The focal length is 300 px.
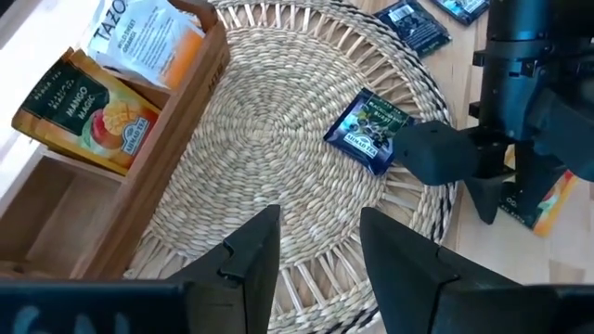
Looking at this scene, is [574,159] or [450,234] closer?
[574,159]

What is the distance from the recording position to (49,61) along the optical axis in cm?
29.2

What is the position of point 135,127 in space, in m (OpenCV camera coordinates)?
(-0.128, -0.034, 0.233)

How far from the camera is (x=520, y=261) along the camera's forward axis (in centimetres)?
26.0

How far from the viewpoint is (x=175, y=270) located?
0.231 metres

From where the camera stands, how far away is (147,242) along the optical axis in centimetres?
23.7

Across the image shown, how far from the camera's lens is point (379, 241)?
8.8 cm

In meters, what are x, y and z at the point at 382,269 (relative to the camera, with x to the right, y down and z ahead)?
(0.024, 0.028, 0.086)

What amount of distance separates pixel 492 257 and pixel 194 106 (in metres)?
0.290

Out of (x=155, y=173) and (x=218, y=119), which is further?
(x=218, y=119)

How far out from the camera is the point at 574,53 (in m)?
0.186

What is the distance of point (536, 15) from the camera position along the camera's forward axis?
182 mm

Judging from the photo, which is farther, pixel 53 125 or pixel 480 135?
pixel 480 135

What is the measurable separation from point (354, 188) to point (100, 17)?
23.3cm

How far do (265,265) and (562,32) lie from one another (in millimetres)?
226

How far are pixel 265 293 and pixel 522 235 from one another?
28.3 cm

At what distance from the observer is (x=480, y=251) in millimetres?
259

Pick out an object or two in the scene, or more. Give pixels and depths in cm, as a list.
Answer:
- dark sachet (373, 130): 27.8 cm
